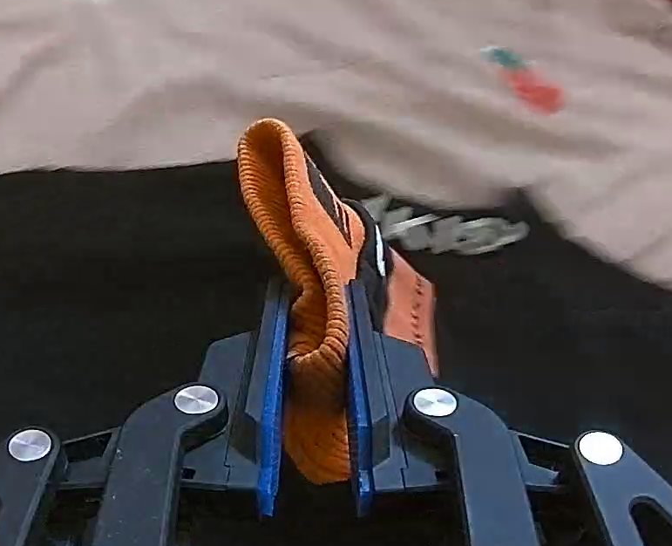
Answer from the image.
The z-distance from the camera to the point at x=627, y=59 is 394 millimetres.
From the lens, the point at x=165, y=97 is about 262 millimetres away.
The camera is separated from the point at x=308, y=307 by 114 millimetres.
